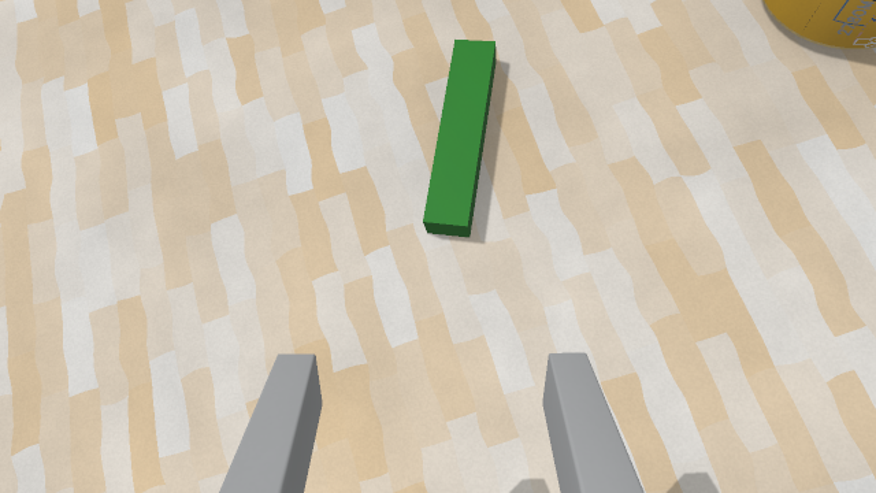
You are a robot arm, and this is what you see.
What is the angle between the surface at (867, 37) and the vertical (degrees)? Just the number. 0
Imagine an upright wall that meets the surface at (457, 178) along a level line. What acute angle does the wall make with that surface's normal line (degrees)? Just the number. 0
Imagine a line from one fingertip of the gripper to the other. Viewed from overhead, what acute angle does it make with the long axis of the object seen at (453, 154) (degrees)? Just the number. 81
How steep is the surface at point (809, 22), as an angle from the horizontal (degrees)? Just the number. 90
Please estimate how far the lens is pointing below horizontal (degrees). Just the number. 70
